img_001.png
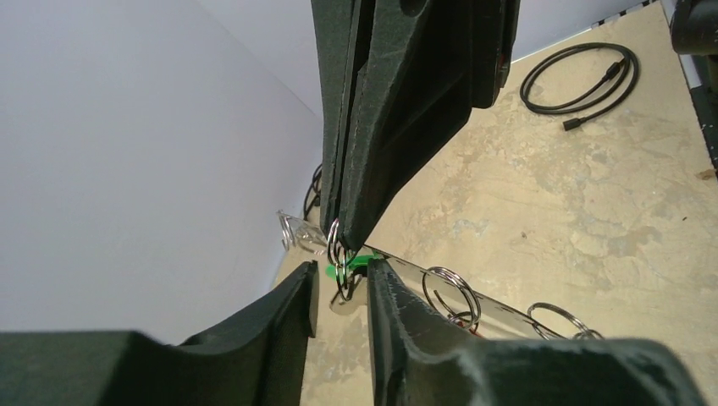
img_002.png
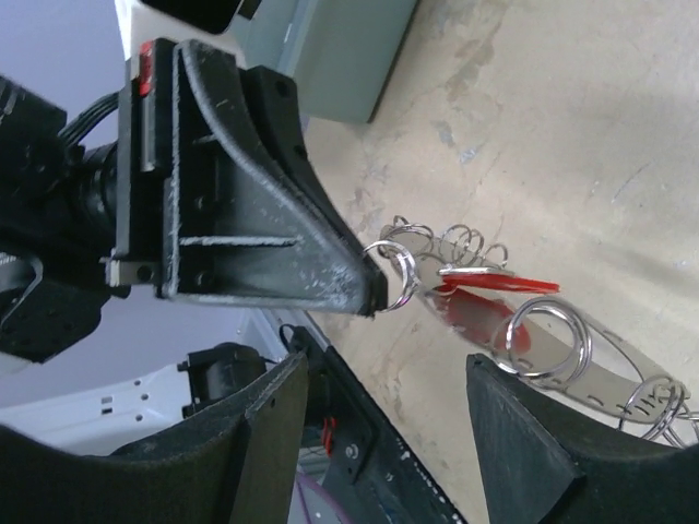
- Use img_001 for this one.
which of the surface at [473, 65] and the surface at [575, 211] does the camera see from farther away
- the surface at [575, 211]
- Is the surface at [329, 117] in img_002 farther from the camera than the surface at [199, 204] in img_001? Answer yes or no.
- no
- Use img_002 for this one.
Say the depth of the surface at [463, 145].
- approx. 39.5 cm
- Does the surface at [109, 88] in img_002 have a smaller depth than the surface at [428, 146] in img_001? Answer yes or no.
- no
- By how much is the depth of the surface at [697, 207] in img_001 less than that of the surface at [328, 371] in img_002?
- 17.1 cm
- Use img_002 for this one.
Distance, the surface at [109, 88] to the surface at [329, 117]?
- approx. 28.0 cm
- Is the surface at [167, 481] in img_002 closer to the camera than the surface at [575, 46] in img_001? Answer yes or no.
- yes
